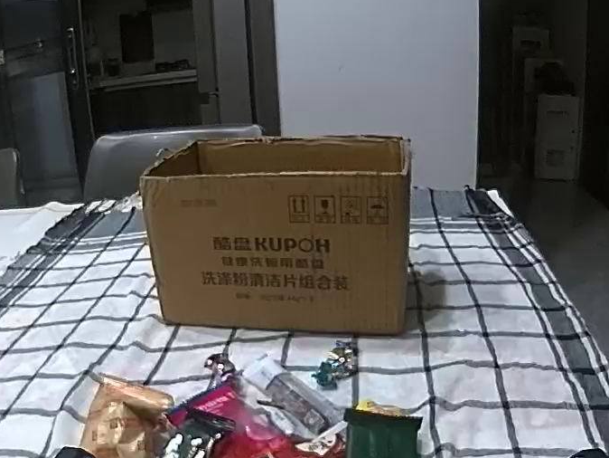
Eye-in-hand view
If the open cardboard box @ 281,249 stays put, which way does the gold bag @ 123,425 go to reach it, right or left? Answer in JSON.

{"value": "right"}

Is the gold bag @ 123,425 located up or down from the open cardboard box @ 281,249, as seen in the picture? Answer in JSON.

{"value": "down"}

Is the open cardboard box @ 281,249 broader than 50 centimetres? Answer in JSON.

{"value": false}

